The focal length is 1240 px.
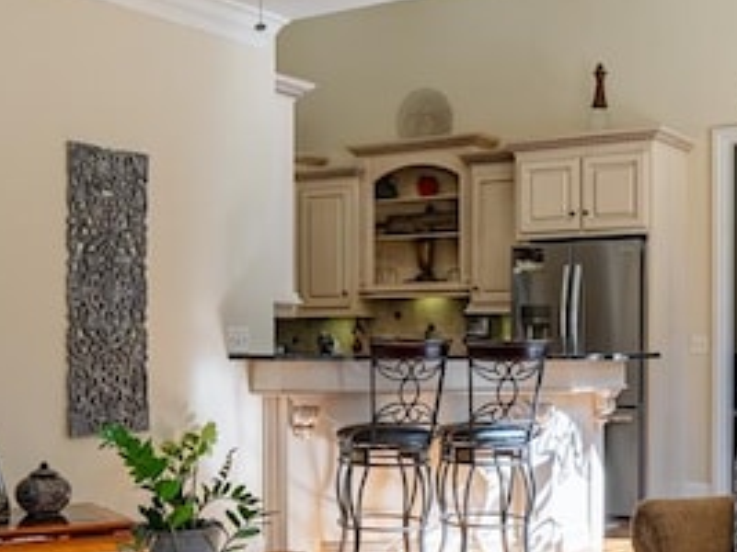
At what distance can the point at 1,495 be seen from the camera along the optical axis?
13.9ft

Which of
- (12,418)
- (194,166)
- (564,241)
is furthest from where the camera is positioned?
(564,241)

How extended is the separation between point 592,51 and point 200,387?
4.13 m

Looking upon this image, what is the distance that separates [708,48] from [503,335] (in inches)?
89.8

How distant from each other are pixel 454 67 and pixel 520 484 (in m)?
3.83

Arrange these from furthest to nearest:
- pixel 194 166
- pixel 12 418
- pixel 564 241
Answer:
pixel 564 241
pixel 194 166
pixel 12 418

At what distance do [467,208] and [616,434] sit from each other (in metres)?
1.87

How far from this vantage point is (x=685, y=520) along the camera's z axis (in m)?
3.33

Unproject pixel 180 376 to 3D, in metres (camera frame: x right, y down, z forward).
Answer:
(-0.85, 0.46, 5.57)

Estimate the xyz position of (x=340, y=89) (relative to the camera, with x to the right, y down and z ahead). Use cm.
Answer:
(-21, -141, 957)

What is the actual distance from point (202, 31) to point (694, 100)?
3688 millimetres

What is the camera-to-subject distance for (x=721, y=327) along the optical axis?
7.98m

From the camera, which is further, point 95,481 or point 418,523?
point 418,523

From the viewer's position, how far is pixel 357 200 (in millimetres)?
9112

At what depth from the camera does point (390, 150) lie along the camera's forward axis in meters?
8.92

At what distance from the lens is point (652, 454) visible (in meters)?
7.93

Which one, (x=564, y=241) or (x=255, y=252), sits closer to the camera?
(x=255, y=252)

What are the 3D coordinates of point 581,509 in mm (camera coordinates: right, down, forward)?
(1085, 1195, 6338)

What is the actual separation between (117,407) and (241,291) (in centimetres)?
99

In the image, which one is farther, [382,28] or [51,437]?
[382,28]

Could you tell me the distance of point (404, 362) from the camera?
5738 millimetres

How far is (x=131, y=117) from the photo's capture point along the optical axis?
5333 millimetres

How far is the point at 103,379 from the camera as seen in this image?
16.9 ft
